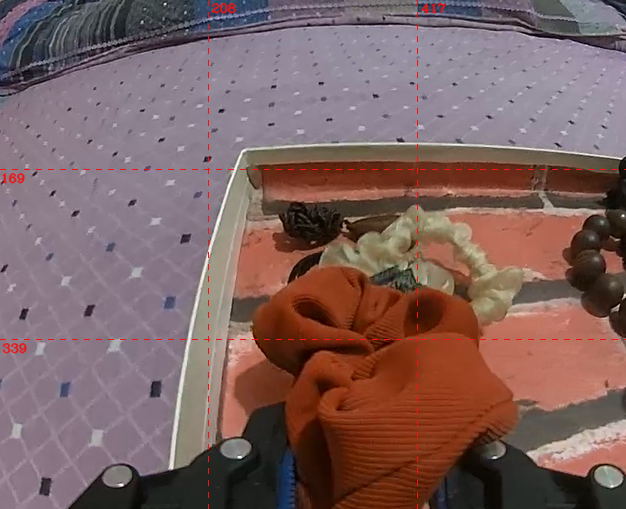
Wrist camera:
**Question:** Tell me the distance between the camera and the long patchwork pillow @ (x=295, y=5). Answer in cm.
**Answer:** 73.8

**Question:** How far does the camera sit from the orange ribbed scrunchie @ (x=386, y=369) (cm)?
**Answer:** 9.1

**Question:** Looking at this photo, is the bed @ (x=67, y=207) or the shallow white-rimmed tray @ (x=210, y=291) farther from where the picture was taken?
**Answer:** bed

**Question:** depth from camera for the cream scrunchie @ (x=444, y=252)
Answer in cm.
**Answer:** 19.7

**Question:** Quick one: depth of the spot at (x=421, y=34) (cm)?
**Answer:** 67.7

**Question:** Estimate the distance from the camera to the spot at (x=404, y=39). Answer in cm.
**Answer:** 63.7

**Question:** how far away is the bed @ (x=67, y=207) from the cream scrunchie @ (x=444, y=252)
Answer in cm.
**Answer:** 29.0

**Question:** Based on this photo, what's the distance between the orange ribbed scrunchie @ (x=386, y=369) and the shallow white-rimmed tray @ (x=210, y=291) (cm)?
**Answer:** 9.9

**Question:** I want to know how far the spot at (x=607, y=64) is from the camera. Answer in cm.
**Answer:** 62.7

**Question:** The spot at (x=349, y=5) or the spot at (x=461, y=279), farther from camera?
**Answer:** spot at (x=349, y=5)

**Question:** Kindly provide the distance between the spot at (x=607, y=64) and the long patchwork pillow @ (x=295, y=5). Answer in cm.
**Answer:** 69.6

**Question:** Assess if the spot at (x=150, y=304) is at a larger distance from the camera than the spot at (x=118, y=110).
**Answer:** no

